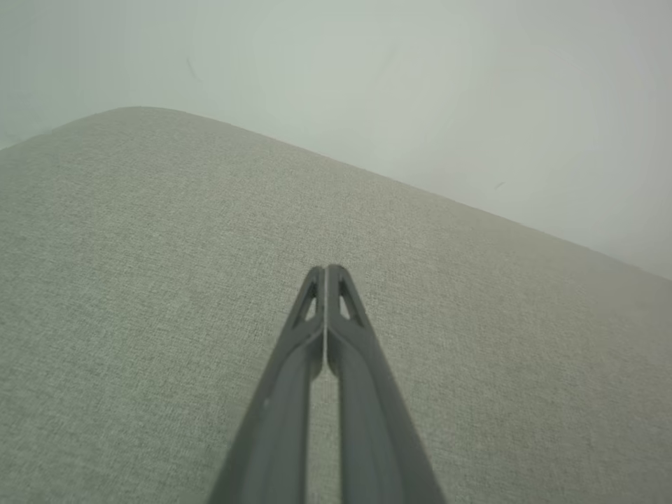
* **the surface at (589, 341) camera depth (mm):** 295
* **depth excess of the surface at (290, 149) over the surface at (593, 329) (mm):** 134
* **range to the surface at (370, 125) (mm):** 619
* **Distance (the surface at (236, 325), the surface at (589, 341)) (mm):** 297
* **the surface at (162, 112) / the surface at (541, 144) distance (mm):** 613
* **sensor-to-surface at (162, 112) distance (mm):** 442
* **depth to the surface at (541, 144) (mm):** 609
